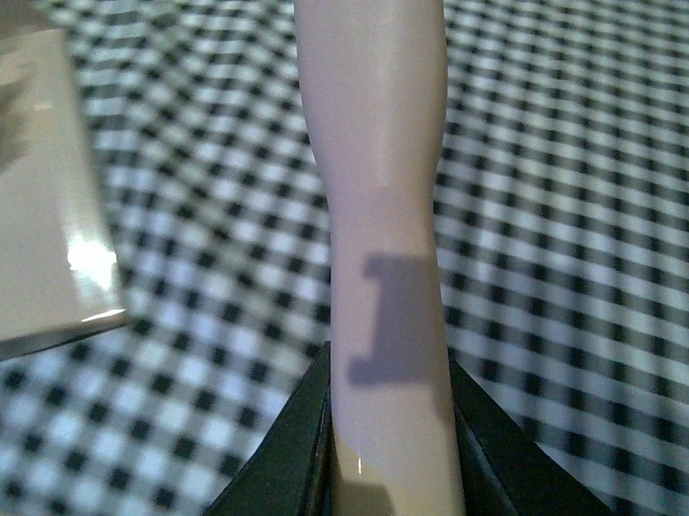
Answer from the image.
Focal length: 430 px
How far does the camera sit from point (635, 382)? (Unit: mm) A rough figure will do.
Close to 201mm.
Length of the straight line joining the brush seen at (376, 160) and the dustpan seen at (44, 215)? (Unit: mm) A rough figure will do.
Somewhere around 211mm.
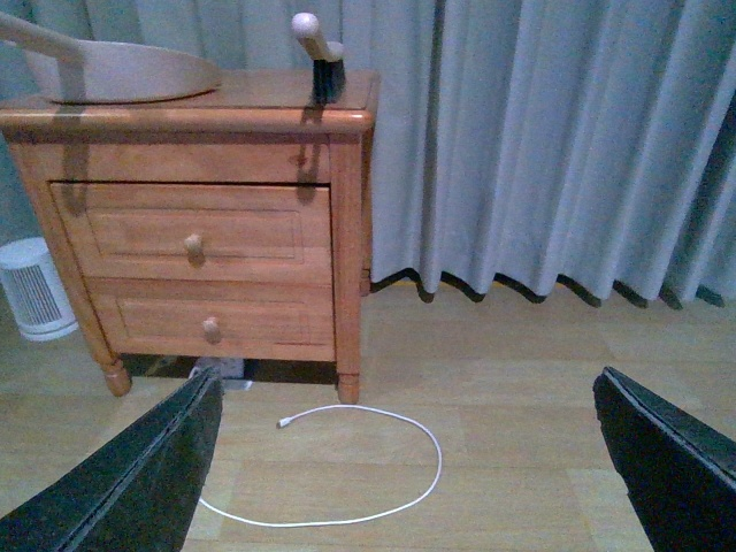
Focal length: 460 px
How far does the camera sit from point (438, 332)? (Unit: mm) A rough figure will do.
Close to 1013mm.
Length of the straight line joining the floor seen at (519, 378) and point (70, 161)? (Unit: mm) A rough figure will do.
Somewhere around 817mm.
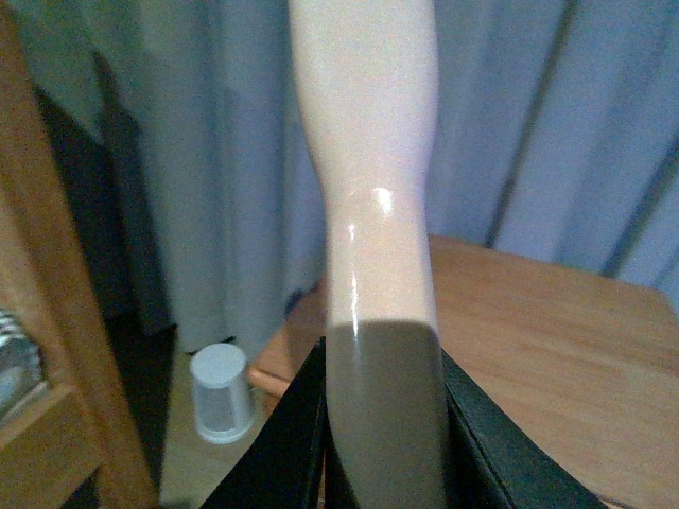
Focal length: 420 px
How far does the camera sit from point (499, 22)? (Unit: mm) A rough figure will do.
Close to 552mm.
Length of the straight line joining point (456, 232) and the smooth beige handle seen at (366, 159)? (Unit: mm) A rough figure will do.
Somewhere around 672mm.
